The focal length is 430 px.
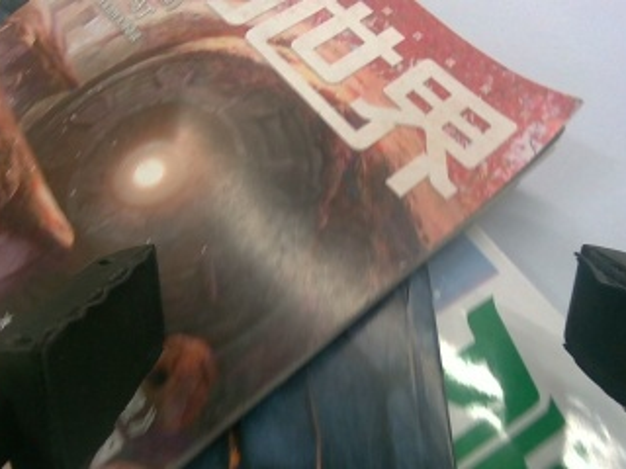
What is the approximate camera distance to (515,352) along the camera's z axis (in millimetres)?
106

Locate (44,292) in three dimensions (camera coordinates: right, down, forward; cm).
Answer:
(-7.1, 1.5, 11.4)

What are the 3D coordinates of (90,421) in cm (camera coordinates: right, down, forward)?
(-3.4, 2.8, 6.5)

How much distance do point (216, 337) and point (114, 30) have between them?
128 millimetres

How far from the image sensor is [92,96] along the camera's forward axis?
0.486 ft

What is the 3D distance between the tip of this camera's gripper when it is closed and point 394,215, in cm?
1.5

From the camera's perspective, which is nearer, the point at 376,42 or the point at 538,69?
the point at 376,42

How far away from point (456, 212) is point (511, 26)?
0.420ft

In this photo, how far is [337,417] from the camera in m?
0.097

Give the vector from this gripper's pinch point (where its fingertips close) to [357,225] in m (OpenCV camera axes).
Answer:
(-0.001, -0.009, 0.001)

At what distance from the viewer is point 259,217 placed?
0.118 m

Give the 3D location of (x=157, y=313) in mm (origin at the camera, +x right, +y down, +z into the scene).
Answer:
(-31, 16, 85)

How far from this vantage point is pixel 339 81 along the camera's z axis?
0.449 feet

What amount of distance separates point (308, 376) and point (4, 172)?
0.116 meters

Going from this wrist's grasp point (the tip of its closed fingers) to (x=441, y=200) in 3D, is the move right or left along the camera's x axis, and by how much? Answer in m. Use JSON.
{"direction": "right", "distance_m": 0.022}

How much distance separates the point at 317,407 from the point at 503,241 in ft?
0.273

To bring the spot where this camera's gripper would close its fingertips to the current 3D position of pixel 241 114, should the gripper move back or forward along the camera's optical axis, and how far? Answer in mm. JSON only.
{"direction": "forward", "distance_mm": 23}

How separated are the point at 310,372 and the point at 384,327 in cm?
2.1

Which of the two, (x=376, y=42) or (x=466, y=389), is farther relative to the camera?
(x=376, y=42)

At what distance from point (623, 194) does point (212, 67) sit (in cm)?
14.7

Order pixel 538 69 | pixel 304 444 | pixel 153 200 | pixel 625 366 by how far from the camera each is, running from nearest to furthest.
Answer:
pixel 625 366, pixel 304 444, pixel 153 200, pixel 538 69

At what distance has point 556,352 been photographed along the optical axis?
105 mm

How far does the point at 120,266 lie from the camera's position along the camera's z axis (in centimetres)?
7.7

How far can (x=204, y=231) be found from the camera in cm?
11.8

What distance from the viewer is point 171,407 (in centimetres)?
9.9

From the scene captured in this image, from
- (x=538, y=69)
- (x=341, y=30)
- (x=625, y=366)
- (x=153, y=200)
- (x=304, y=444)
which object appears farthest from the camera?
(x=538, y=69)

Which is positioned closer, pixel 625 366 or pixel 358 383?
pixel 625 366
